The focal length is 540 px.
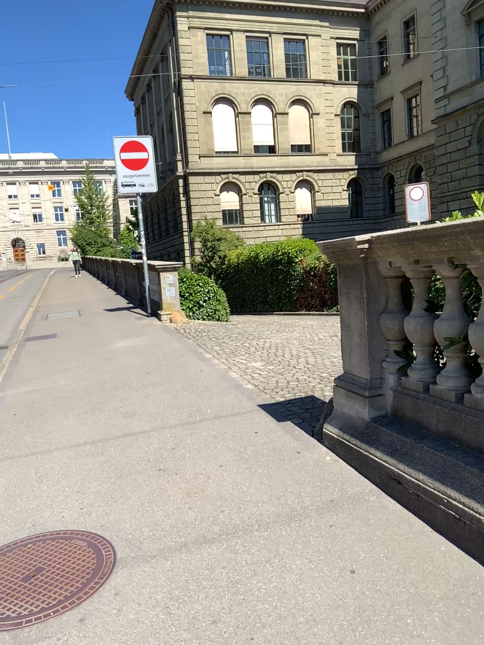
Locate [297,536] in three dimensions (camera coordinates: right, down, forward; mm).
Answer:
(257, 1020, 2531)

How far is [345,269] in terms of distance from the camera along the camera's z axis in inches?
132

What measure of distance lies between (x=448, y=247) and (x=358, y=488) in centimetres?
138

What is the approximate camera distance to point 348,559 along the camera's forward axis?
2.34m

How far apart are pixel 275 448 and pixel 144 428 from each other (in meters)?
1.16

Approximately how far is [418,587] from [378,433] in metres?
1.01

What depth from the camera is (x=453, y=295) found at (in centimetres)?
268

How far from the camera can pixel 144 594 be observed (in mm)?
2201

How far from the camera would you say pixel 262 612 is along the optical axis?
206 centimetres

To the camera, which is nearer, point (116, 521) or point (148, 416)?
point (116, 521)

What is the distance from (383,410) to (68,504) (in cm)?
189

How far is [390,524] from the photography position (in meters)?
2.58

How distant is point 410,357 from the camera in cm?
309

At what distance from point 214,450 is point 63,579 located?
145 cm

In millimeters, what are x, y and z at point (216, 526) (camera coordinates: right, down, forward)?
(-130, 1021, 2656)

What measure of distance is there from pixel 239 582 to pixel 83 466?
1.71m

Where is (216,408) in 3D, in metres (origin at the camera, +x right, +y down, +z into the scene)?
(-0.22, 0.72, 4.41)

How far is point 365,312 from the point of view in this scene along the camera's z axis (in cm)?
323

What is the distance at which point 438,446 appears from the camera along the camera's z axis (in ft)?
8.73
